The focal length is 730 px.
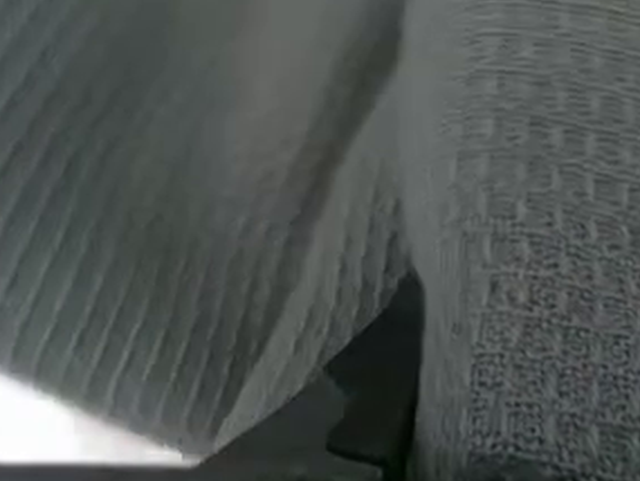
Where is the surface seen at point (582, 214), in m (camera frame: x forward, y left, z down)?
(0.070, -0.026, -0.003)

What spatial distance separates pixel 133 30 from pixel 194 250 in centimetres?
4.4

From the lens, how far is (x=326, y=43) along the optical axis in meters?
0.129

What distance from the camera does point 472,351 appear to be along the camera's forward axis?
69 millimetres

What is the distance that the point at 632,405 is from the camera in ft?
0.210

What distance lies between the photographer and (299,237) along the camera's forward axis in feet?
0.415

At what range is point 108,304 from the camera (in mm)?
130

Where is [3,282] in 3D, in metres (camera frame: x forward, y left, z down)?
(0.130, 0.051, 0.007)

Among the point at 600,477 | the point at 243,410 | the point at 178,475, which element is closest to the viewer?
the point at 178,475

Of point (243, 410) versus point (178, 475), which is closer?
point (178, 475)

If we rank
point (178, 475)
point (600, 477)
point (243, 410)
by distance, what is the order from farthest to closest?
1. point (243, 410)
2. point (600, 477)
3. point (178, 475)

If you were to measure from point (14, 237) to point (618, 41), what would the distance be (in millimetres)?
102

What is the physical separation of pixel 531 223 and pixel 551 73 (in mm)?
17

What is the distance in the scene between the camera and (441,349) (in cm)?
7.1

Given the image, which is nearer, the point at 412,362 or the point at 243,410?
the point at 412,362

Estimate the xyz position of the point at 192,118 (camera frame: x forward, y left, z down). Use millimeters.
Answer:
(136, 23, -22)

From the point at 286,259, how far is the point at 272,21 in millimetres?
46

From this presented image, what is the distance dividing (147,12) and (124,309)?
5.6cm

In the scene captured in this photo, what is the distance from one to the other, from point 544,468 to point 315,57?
87 millimetres

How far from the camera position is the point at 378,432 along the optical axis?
0.211 ft

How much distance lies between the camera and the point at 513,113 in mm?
74

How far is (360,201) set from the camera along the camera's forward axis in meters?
0.121

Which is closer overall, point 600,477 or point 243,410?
point 600,477
